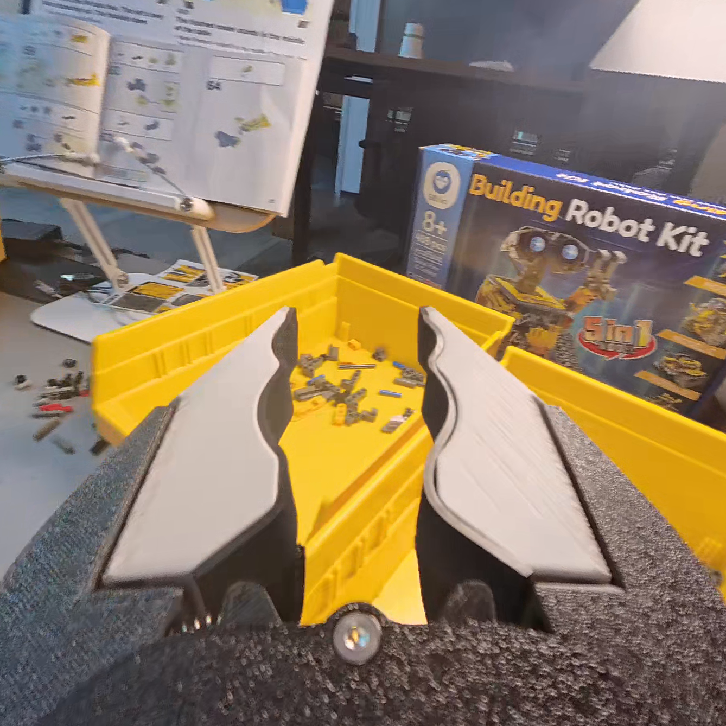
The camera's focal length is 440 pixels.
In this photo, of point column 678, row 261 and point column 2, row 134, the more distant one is point column 2, row 134.
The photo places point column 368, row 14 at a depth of 124 inches.
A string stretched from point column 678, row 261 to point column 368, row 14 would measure 148 inches.
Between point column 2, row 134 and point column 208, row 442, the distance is 20 inches.
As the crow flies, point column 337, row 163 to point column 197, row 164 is 150 inches.
